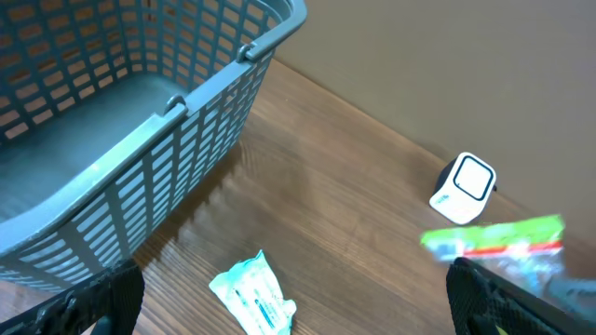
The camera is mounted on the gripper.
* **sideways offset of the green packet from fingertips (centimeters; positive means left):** -24.4
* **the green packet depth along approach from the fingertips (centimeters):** 17.7
